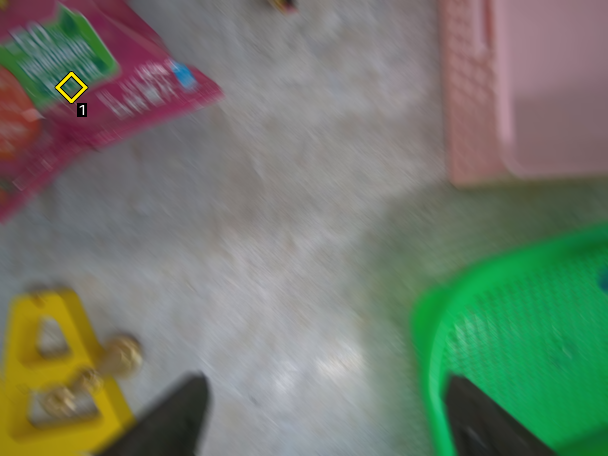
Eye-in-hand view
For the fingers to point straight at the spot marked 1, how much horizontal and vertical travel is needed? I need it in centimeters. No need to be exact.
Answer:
16 left / 9 up
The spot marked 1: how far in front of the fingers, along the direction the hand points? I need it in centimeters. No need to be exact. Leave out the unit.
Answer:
12
